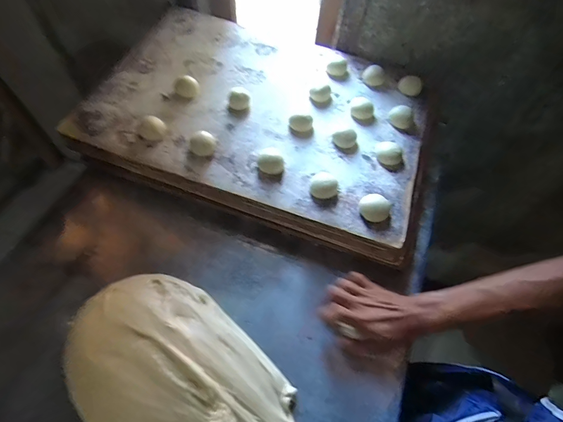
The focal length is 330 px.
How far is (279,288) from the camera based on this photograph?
515 mm

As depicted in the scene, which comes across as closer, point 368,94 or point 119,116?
point 119,116

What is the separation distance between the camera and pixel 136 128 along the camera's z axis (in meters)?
0.586

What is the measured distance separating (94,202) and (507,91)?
34.48 inches

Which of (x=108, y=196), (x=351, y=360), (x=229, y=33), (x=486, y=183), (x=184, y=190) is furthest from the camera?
(x=486, y=183)

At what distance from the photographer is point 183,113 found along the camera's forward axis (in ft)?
2.018

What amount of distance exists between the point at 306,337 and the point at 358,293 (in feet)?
0.325

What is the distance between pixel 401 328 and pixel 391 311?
0.086 ft

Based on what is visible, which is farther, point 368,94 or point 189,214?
point 368,94

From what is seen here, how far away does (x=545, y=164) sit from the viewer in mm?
825

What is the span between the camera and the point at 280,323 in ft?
1.607

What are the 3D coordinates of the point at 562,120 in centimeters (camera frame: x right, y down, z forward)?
(61.1, -19.7, 71.3)

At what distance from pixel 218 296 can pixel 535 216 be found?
3.155 feet

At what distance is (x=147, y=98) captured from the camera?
624mm

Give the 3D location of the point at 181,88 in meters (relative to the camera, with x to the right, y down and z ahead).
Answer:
(-0.193, -0.236, 0.633)

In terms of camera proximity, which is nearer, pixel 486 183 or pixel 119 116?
pixel 119 116

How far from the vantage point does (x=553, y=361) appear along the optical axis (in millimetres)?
587

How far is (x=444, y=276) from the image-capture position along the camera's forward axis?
1302 mm

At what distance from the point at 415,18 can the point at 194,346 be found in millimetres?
703

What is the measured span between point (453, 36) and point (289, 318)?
0.612 m

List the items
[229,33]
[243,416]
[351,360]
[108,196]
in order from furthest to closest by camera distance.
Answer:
[229,33] > [108,196] > [351,360] > [243,416]

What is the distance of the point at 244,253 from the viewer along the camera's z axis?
53.9 centimetres

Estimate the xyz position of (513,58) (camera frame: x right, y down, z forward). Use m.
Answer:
(0.453, -0.299, 0.643)
